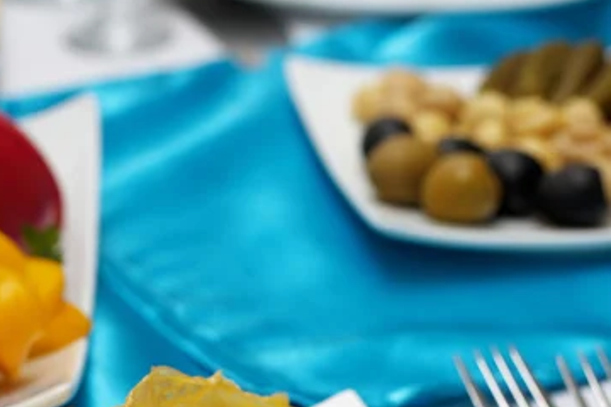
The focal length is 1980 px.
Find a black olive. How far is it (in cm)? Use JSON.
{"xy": [516, 180], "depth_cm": 57.3}
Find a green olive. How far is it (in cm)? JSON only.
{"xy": [462, 190], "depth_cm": 56.2}
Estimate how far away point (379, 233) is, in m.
0.585
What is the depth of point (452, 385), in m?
0.502
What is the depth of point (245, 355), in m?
0.526
